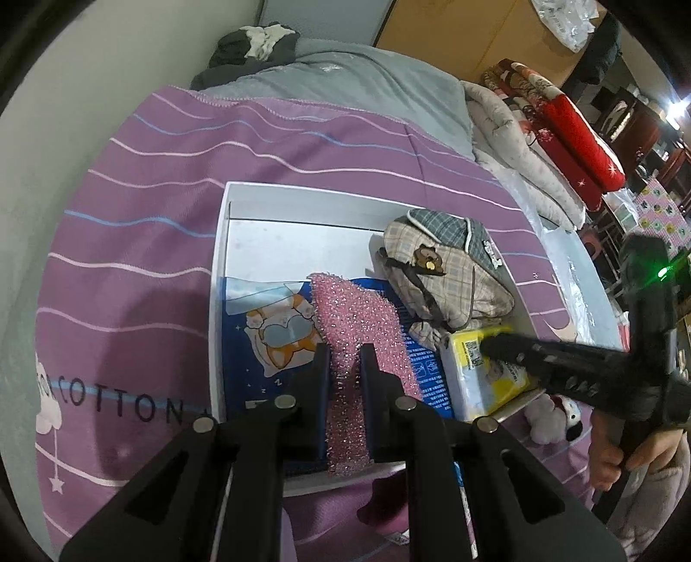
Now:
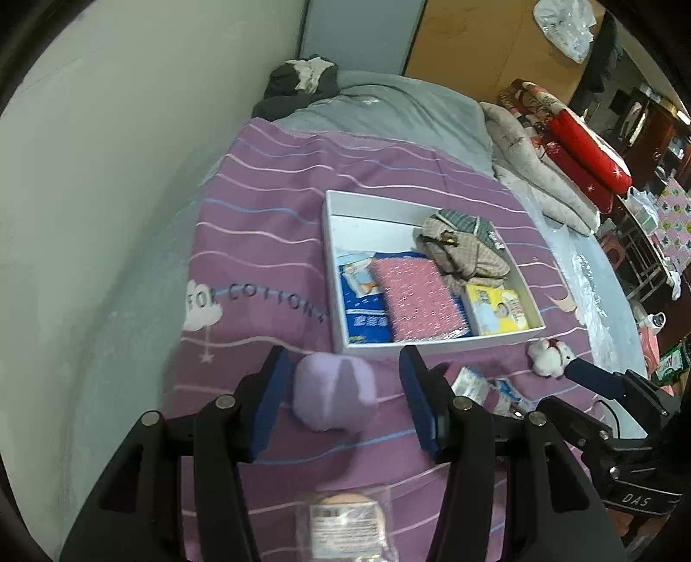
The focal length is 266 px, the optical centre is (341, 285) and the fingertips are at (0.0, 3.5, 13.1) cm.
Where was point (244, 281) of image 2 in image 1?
[74, 372]
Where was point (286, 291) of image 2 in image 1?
[133, 390]
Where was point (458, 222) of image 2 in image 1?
[441, 231]
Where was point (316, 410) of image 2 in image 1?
out of view
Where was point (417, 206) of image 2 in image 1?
[378, 202]
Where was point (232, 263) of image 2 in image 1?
[72, 327]
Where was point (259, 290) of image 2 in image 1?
[90, 392]
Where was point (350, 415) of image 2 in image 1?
out of view
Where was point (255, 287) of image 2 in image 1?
[83, 387]
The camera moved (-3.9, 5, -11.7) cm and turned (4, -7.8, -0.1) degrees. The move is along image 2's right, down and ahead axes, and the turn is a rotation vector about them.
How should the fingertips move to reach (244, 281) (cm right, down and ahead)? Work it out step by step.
Same point in image 1: (74, 372)
Lens distortion: too large to triangulate
Estimated depth ≈ 21.2 cm
Right of the camera ≈ -8.1 cm
Down from the camera ≈ -0.3 cm
From the fingertips = (right, down, depth) - fingertips = (-8.1, -0.3, 21.2) - (0.0, 3.5, 13.1) = (-8.1, -3.8, 8.1) cm
Between the fingers? no
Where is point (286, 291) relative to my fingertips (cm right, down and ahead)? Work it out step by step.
Same point in image 1: (133, 390)
Lens distortion: too large to triangulate
Estimated depth ≈ 22.0 cm
Right of the camera = (x - centre x) · depth / focal length = (286 - 341) · 22.0 / 266 = -4.5 cm
Down from the camera = (y - centre y) · depth / focal length = (291 - 285) · 22.0 / 266 = 0.5 cm
From the fingertips = (right, down, depth) - fingertips = (-4.5, 0.5, 22.0) - (0.0, 3.5, 13.1) = (-4.5, -3.0, 8.9) cm
Between the fingers? no
